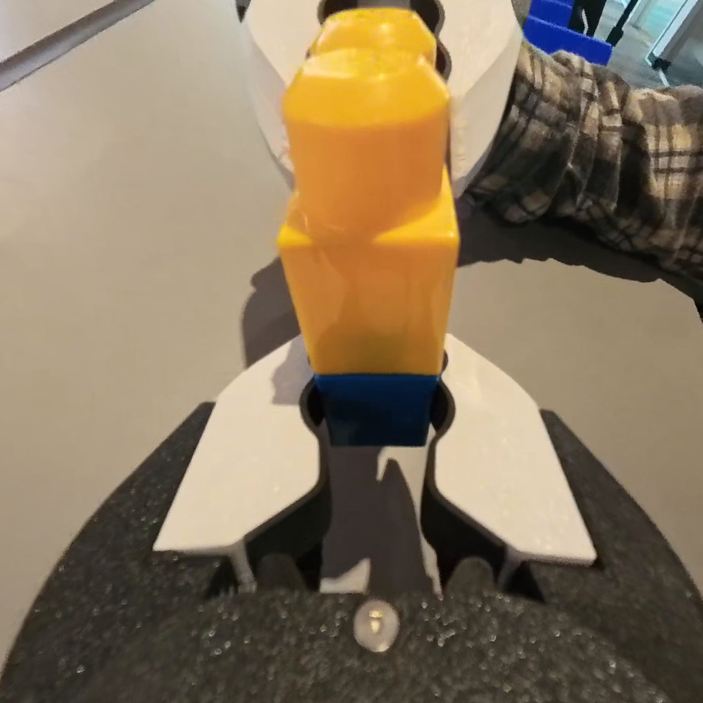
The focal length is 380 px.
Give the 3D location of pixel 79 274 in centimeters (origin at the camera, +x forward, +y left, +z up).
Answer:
(23.1, 15.4, 4.4)

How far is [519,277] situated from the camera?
0.29 m

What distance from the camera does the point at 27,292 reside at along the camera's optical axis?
0.721 feet

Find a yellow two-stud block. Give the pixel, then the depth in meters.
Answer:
(368,285), 0.074 meters

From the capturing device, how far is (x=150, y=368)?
0.21 metres

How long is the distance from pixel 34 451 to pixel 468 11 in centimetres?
23.3

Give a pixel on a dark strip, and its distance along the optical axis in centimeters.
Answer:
(76, 37), 36.9 centimeters

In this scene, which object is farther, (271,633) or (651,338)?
(651,338)

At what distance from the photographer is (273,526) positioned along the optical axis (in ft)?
0.21

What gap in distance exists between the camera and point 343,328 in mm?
84

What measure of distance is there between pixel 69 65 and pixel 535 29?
390 mm

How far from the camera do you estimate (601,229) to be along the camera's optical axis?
31.5 centimetres

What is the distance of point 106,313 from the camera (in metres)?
0.22

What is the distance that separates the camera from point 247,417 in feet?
0.29

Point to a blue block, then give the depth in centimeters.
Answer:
(376,412), 10.7 centimeters

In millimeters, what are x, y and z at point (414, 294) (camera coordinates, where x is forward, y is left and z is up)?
(75, -13, 11)

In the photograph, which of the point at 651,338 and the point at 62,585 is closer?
the point at 62,585

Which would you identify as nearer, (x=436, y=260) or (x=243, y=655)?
(x=243, y=655)

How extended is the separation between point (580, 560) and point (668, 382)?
0.902ft

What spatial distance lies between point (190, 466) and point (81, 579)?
23 millimetres

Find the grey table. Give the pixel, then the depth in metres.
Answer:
[101, 207], 0.262 metres
